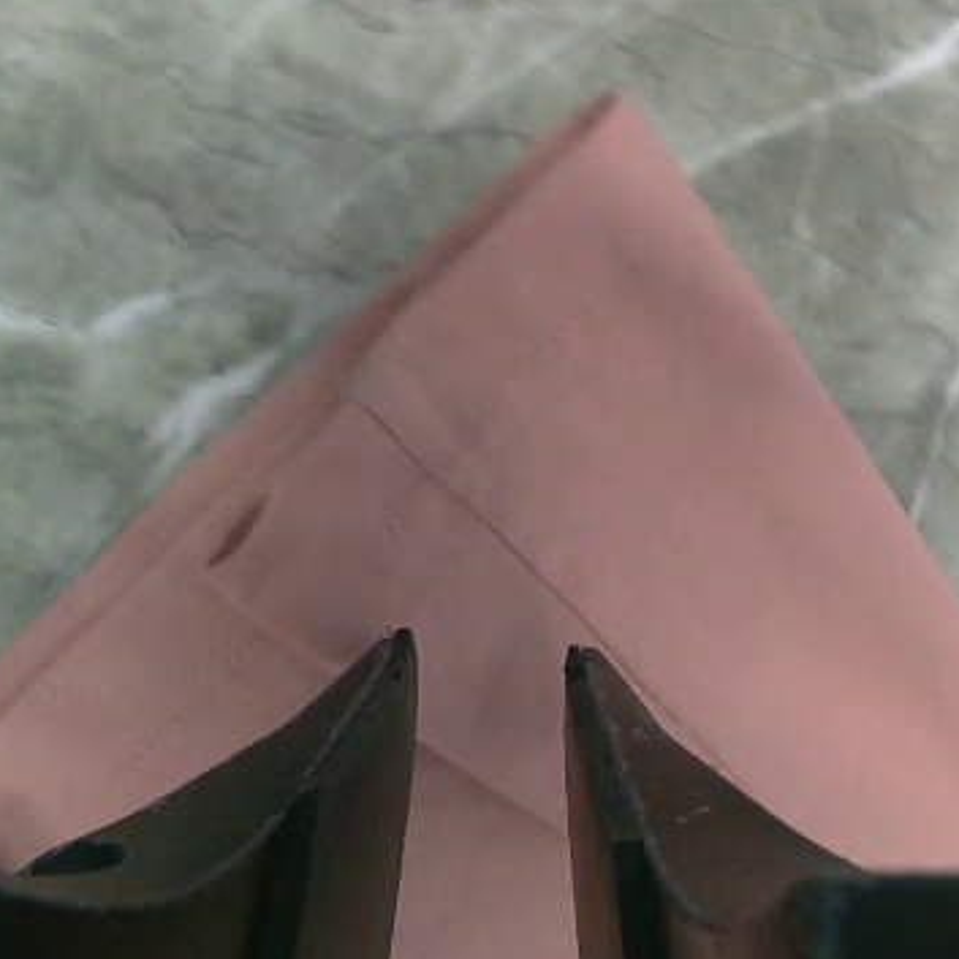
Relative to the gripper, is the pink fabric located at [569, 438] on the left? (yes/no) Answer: No.
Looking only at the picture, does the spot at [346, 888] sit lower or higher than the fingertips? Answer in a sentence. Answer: The spot at [346, 888] is lower in the picture.
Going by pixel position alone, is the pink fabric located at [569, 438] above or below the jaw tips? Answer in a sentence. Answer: The pink fabric located at [569, 438] appears above the jaw tips in the camera image.
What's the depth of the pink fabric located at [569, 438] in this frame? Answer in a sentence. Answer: The pink fabric located at [569, 438] appears at a camera distance of 16.9 centimetres.
